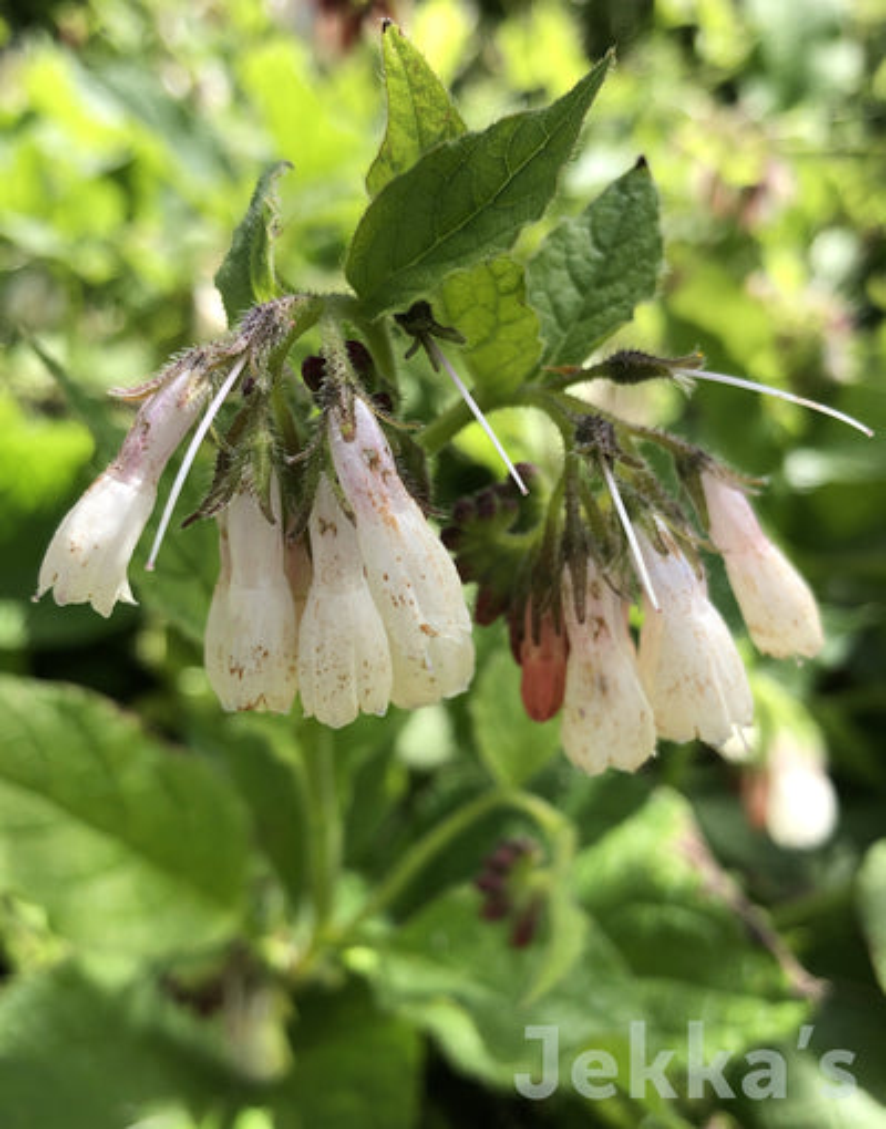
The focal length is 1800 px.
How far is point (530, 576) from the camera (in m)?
0.11
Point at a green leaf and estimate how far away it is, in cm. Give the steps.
Pixel: (594, 968)
Opposite edges: (377, 990), (758, 946)
Span in pixels = √((758 − 377)² + (990 − 946)²) = 384 px
True span ≈ 3.0 cm
Depth = focal length × true span / span in pixels = 1800 × 3.0 / 384 = 14.1 cm
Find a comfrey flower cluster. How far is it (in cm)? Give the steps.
Pixel: (397, 583)
Opposite edges: (105, 477), (816, 643)
Span in pixels = √((816 − 105)² + (643 − 477)²) = 730 px
True span ≈ 3.9 cm
Depth = focal length × true span / span in pixels = 1800 × 3.9 / 730 = 9.6 cm
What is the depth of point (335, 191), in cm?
19.3
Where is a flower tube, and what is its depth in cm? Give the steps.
Pixel: (404, 567)
Opposite edges: (355, 399), (448, 696)
Span in pixels = √((448 − 355)² + (696 − 399)²) = 311 px
True span ≈ 1.6 cm
Depth = focal length × true span / span in pixels = 1800 × 1.6 / 311 = 9.3 cm
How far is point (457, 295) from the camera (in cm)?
9.8
